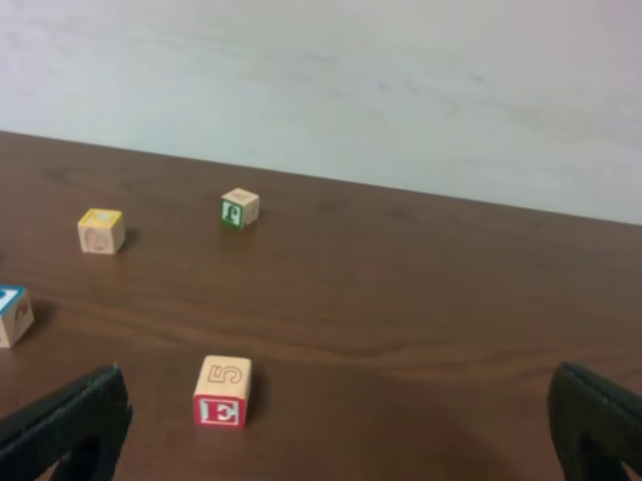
(1) Would you mind estimating how wide the block at (x=221, y=394) is?
Solution: ~3.1 cm
(2) what depth is the block at (x=221, y=394) at
Solution: ~25.2 cm
